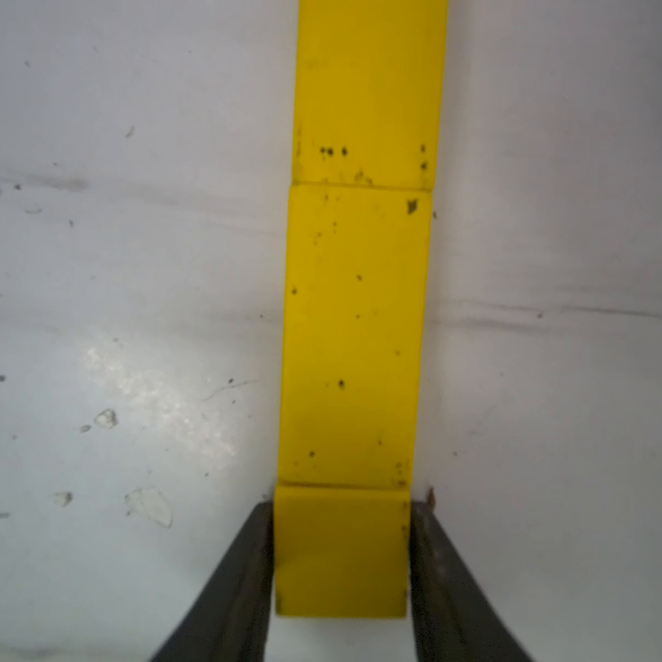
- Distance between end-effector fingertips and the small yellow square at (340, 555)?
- Distance is 1.3 centimetres.
